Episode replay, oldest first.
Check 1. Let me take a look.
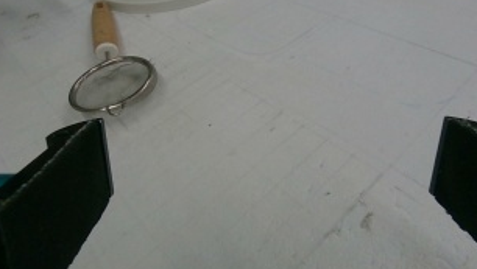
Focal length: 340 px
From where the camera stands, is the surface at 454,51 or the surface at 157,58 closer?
The surface at 454,51.
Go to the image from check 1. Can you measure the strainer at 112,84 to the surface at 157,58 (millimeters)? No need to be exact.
47 mm.
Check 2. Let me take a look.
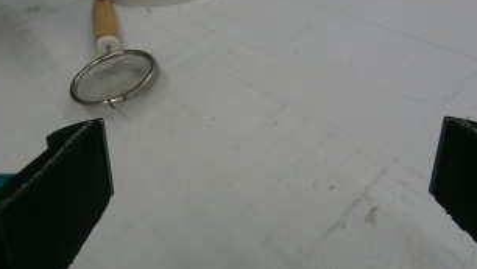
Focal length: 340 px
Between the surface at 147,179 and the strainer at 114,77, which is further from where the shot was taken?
The strainer at 114,77.
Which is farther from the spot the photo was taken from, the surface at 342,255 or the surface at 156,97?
The surface at 156,97.
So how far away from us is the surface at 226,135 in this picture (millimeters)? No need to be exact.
224 mm.
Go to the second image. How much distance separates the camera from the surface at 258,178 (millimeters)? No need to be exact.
199 mm.
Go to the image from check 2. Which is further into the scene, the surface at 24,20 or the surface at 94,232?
The surface at 24,20.
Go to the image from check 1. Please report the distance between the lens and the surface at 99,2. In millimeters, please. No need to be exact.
379 mm.
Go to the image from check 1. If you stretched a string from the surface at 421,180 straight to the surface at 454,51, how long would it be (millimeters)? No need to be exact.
134 mm.
